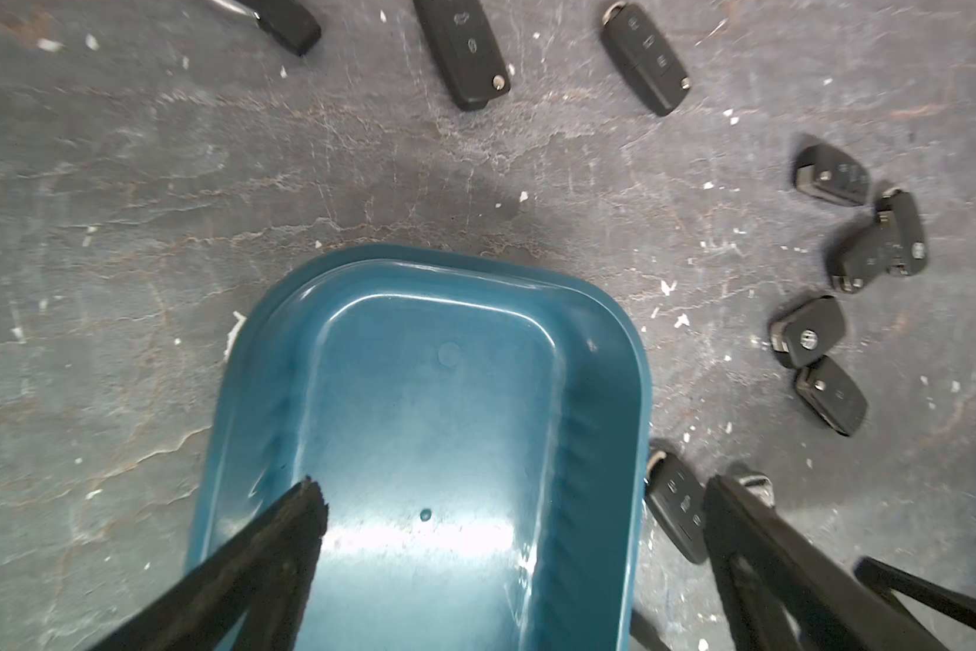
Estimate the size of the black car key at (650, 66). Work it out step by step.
Real size ≈ 7.0 cm
Edges: (609, 7), (677, 105)
Size in the image = √((677 − 609)² + (105 − 7)²) = 119 px
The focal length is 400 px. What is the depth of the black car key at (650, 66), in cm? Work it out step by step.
Depth = focal length × real size / size in the image = 400 × 7.0 / 119 = 23.5 cm
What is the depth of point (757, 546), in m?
0.076
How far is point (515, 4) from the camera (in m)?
0.231
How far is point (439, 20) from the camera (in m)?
0.201
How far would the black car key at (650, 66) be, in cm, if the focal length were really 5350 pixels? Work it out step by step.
Depth = focal length × real size / size in the image = 5350 × 7.0 / 119 = 314.7 cm
